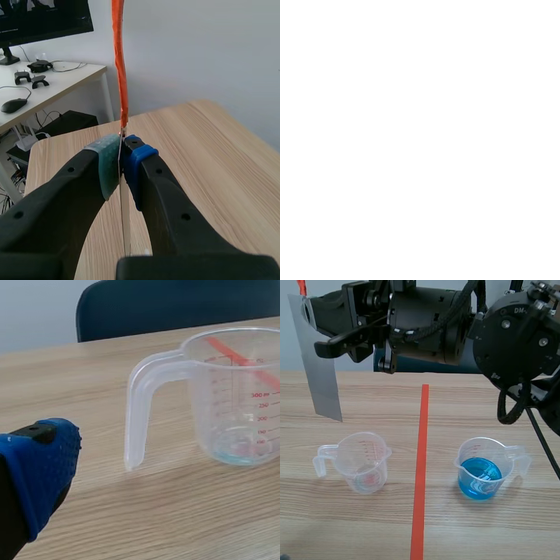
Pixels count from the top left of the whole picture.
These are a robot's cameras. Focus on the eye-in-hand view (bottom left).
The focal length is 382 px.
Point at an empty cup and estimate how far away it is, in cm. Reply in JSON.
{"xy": [243, 397], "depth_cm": 25.4}
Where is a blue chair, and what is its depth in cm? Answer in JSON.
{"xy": [186, 300], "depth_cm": 74.6}
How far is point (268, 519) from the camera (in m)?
0.248
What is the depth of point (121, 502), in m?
0.267
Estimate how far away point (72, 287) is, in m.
1.594
